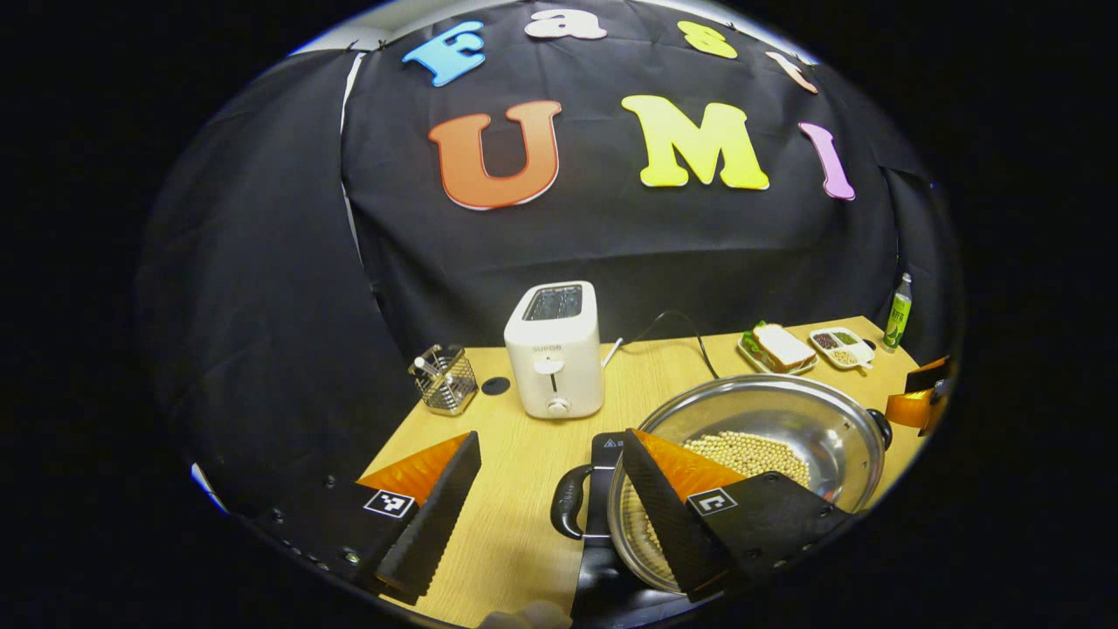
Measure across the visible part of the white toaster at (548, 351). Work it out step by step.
Actual size ≈ 10.7 cm
Opposite edges: (509, 355), (599, 347)
Size in pixels = √((599 − 509)² + (355 − 347)²) = 90 px
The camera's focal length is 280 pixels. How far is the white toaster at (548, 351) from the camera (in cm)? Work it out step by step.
Distance from the camera = focal length × actual size / size in pixels = 280 × 10.7 / 90 = 33.3 cm
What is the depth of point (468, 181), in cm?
50.6
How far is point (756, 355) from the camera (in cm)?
41.2
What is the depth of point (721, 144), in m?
0.435
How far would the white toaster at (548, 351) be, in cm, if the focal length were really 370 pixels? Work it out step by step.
Distance from the camera = focal length × actual size / size in pixels = 370 × 10.7 / 90 = 44.0 cm
